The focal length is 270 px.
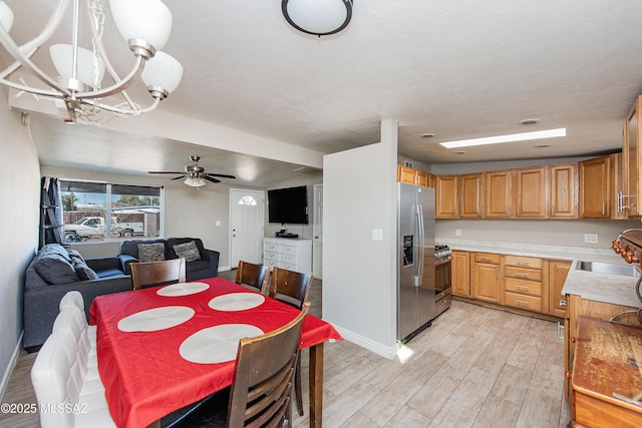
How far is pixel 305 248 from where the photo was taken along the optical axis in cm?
561

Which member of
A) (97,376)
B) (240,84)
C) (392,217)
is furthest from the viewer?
(392,217)

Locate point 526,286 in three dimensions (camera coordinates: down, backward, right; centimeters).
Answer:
(97, -357, 274)

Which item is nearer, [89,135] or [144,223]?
[89,135]

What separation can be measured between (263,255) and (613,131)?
6246 mm

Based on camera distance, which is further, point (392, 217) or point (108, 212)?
point (108, 212)

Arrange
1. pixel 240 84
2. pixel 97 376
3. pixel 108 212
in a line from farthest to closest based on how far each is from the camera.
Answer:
pixel 108 212 → pixel 240 84 → pixel 97 376

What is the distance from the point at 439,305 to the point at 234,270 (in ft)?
15.6

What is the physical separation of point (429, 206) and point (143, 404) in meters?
3.17

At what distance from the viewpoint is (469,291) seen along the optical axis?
13.2 ft

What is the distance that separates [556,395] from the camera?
204 cm

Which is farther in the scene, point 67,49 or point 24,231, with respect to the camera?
point 24,231

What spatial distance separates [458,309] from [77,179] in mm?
6930

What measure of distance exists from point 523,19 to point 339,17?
2.85ft

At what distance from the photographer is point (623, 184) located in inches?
75.6

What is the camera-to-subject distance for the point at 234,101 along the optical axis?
226cm

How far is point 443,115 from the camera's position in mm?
2486

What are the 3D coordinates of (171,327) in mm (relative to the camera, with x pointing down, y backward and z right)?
(585, -1379, -774)

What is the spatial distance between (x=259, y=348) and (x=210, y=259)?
4476 millimetres

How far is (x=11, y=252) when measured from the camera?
2.26 m

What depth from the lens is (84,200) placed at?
511cm

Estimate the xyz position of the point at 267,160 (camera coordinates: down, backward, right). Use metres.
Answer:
(-0.74, -3.70, -0.74)

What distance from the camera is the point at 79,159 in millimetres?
4113
